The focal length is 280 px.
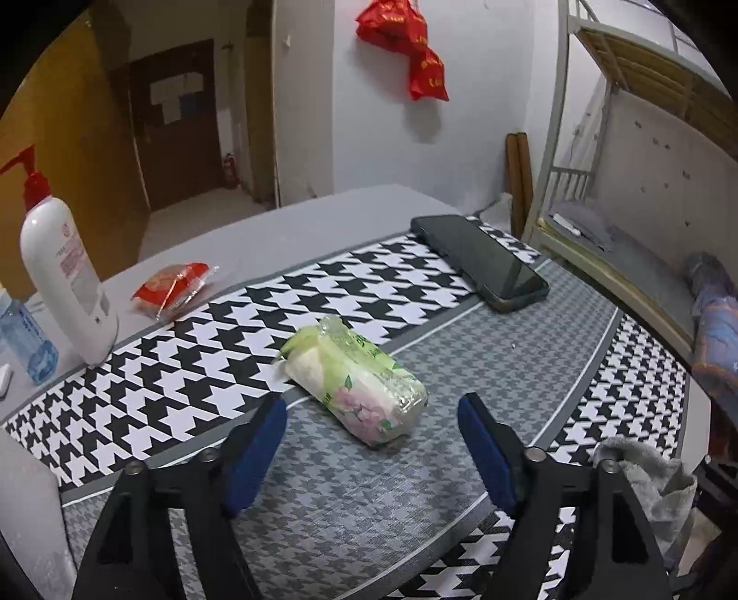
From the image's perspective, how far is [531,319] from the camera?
0.212 m

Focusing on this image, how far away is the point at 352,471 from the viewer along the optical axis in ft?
0.418

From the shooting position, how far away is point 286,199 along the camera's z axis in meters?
1.723

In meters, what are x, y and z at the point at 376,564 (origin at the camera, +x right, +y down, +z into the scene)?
(0.002, 0.109, 0.092)

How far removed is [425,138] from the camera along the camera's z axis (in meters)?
1.237

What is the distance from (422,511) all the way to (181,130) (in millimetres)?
3804

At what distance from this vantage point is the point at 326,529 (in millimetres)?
104

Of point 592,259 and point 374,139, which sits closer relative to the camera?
point 592,259

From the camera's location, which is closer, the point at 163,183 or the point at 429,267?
the point at 429,267

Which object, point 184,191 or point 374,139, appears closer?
point 374,139

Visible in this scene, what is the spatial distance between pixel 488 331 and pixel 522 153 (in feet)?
7.062

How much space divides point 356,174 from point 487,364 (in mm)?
1230

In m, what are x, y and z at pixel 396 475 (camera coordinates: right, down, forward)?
(0.013, 0.076, 0.126)

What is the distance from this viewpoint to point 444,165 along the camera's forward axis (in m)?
1.421

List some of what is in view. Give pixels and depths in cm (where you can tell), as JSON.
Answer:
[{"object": "black phone", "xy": [485, 263], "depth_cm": 24.7}, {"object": "clear blue bottle", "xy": [28, 342]}, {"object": "tissue pack", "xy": [355, 383], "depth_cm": 12.8}, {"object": "white pump bottle", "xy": [65, 268]}, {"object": "houndstooth cloth", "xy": [185, 369], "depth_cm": 16.5}, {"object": "red snack packet", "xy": [173, 289], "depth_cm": 19.3}]

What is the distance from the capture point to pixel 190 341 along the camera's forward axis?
0.184m

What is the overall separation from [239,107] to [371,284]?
2981mm

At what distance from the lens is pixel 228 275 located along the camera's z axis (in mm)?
243
